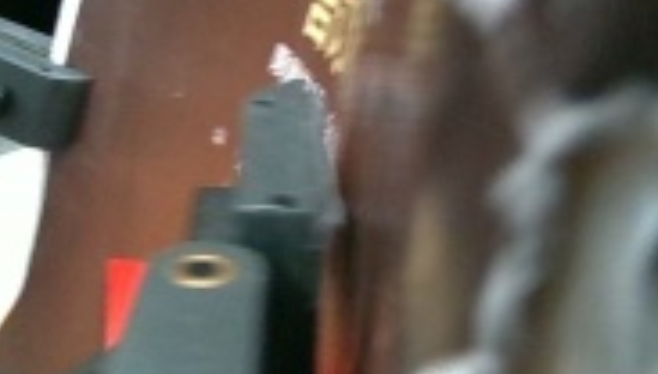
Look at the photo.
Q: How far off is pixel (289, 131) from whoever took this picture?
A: ~10cm.
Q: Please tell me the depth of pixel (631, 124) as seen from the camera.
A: ~5cm.
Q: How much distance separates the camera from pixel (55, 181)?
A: ~21cm.
